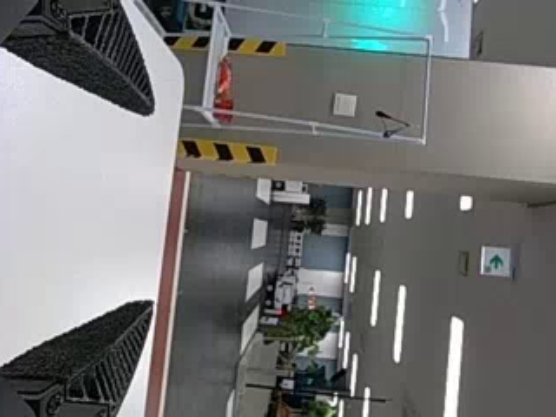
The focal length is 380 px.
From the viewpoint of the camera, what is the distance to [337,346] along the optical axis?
33.270 feet

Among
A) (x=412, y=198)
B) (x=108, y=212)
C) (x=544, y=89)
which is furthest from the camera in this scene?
(x=412, y=198)

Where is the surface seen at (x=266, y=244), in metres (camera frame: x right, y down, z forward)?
(-0.254, 0.843, 8.981)

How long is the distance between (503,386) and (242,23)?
332.2 centimetres

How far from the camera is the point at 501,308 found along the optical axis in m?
3.040

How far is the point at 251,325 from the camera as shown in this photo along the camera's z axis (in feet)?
24.659

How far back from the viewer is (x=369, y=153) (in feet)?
6.872

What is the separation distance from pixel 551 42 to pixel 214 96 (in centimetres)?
257.8

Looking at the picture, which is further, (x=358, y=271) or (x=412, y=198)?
(x=358, y=271)

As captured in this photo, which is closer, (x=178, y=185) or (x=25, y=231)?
(x=25, y=231)

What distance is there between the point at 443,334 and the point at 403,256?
2.292m

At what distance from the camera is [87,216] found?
42.0 centimetres

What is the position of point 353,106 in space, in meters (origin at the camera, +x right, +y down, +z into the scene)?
(0.430, -0.577, 2.109)

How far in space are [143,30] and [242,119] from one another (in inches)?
66.10

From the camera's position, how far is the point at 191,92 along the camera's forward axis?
2.203m

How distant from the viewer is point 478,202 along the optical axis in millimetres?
3672

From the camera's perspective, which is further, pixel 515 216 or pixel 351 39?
pixel 515 216

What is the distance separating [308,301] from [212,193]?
269.66 inches

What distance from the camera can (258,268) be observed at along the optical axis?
25.161ft

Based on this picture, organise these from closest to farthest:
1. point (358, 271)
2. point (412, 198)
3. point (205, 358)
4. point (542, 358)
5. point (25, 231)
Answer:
1. point (25, 231)
2. point (542, 358)
3. point (205, 358)
4. point (412, 198)
5. point (358, 271)

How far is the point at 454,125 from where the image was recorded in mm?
2058

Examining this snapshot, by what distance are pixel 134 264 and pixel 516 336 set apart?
3.168 m

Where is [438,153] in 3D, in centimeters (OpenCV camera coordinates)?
(90.3, -30.8, 205.4)
